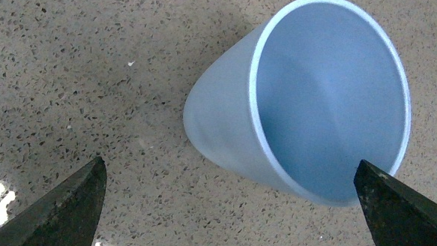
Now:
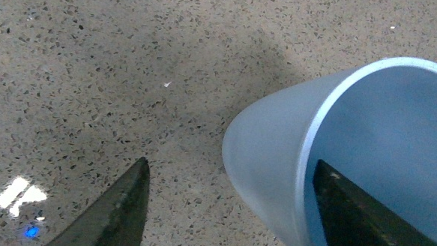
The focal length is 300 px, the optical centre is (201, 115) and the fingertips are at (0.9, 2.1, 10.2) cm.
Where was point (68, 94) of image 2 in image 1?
[34, 74]
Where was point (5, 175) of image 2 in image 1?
out of view
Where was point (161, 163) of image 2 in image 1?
[128, 137]
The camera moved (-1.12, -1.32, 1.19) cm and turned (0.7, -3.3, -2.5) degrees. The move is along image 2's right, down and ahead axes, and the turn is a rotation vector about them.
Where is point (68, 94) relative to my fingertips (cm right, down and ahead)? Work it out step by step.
Match in image 1: (34, 74)
Lens distortion: small
With the camera's turn undone = (34, 74) rotated by (-0.7, 3.3, 2.5) degrees = (58, 72)
Shift in y = 72 − 94 = -22 px
Pixels from centre = 72 − 115 = -43 px
Depth = (focal length × move down − pixels from centre × move ahead) ÷ shift = (300 × (-1.32) − (-43) × 1.19) ÷ (-22) = (-396 − (-51.17)) ÷ (-22) = -344.83 ÷ (-22) = 15.7 cm
Right of the camera = (x − centre x) × depth ÷ focal length = (68 − 201) × 15.7 ÷ 300 = -7.0 cm
Down from the camera = (y − centre y) × depth ÷ focal length = (94 − 115) × 15.7 ÷ 300 = -1.1 cm
Offset = (right, down, depth) − fingertips = (-7.0, -1.1, 15.7) − (0.9, 2.1, 10.2) = (-7.9, -3.2, 5.5) cm
Would the fingertips close on that exact spot? no
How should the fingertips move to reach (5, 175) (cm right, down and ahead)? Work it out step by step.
Match in image 1: out of view, so can't triangulate
Depth ≈ 14.2 cm
Right of the camera = (x − centre x) × depth ÷ focal length = (5 − 201) × 14.2 ÷ 300 = -9.3 cm
Down from the camera = (y − centre y) × depth ÷ focal length = (175 − 115) × 14.2 ÷ 300 = 2.8 cm
Offset = (right, down, depth) − fingertips = (-9.3, 2.8, 14.2) − (0.9, 2.1, 10.2) = (-10.2, 0.7, 4.0) cm
Would the fingertips close on that exact spot? no
